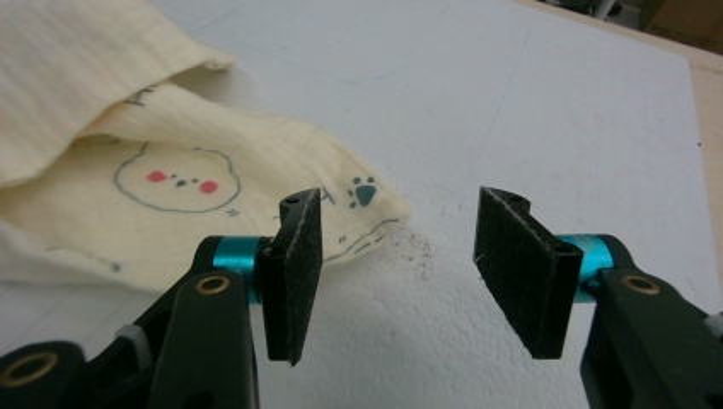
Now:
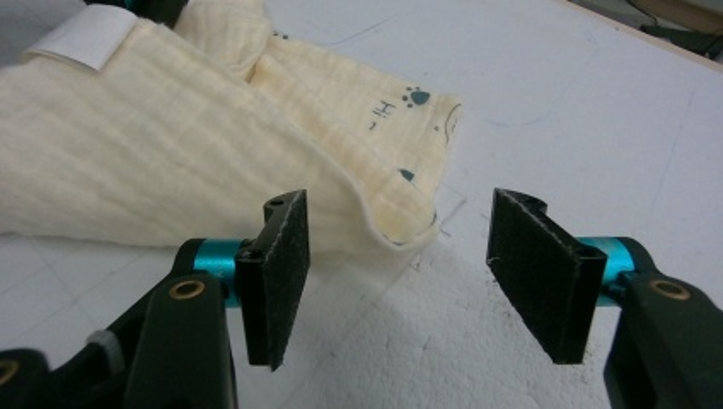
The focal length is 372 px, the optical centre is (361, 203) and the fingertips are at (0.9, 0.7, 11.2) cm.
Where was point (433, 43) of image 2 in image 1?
[292, 19]
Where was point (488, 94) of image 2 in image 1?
[344, 58]
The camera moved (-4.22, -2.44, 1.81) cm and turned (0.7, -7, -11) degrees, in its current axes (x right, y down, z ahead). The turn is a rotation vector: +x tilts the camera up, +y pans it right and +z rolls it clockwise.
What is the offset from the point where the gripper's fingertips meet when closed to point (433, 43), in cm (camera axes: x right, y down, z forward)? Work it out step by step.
Match in image 1: (292, 19)
Lens distortion: small
Without the rotation = (292, 19) rotated by (-0.7, 7, 11) degrees = (373, 21)
Disparity in x = 373 − 433 = -60 px
Pixels from centre = 373 − 361 = 12 px
Depth = (focal length × move right − pixels from centre × move ahead) / disparity = (372 × (-4.22) − 12 × 1.81) / (-60) = (-1569.84 − 21.72) / (-60) = -1591.56 / (-60) = 26.5 cm
Right of the camera = (x − centre x) × depth / focal length = (433 − 361) × 26.5 / 372 = 5.1 cm
Down from the camera = (y − centre y) × depth / focal length = (43 − 203) × 26.5 / 372 = -11.4 cm
Offset = (right, down, depth) − fingertips = (5.1, -11.4, 26.5) − (0.9, 0.7, 11.2) = (4.2, -12.1, 15.3) cm
Between the fingers? no
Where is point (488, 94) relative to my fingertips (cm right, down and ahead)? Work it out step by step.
Match in image 1: (344, 58)
Lens distortion: small
Without the rotation = (344, 58) rotated by (-0.7, 7, 11) degrees = (417, 66)
Disparity in x = 417 − 488 = -71 px
Pixels from centre = 417 − 361 = 56 px
Depth = (focal length × move right − pixels from centre × move ahead) / disparity = (372 × (-4.22) − 56 × 1.81) / (-71) = (-1569.84 − 101.36) / (-71) = -1671.2 / (-71) = 23.5 cm
Right of the camera = (x − centre x) × depth / focal length = (488 − 361) × 23.5 / 372 = 8.0 cm
Down from the camera = (y − centre y) × depth / focal length = (94 − 203) × 23.5 / 372 = -6.9 cm
Offset = (right, down, depth) − fingertips = (8.0, -6.9, 23.5) − (0.9, 0.7, 11.2) = (7.1, -7.6, 12.3) cm
Between the fingers? no
